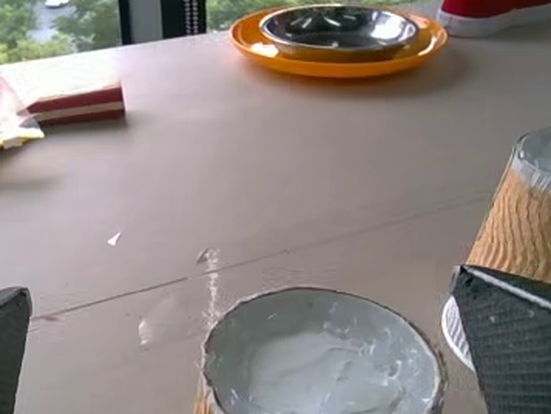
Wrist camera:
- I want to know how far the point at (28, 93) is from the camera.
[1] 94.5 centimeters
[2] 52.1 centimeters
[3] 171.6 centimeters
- 2
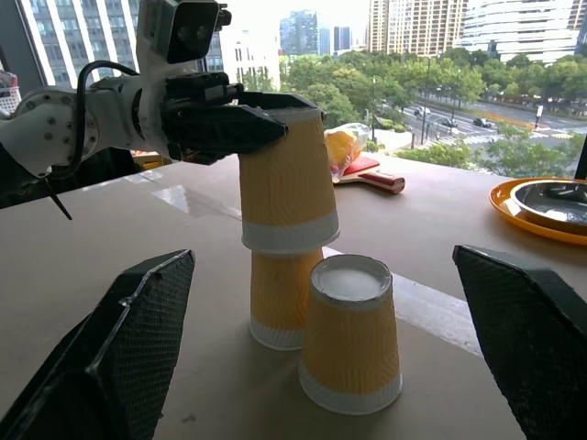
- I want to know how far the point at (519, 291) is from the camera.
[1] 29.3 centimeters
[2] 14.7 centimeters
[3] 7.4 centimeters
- 3
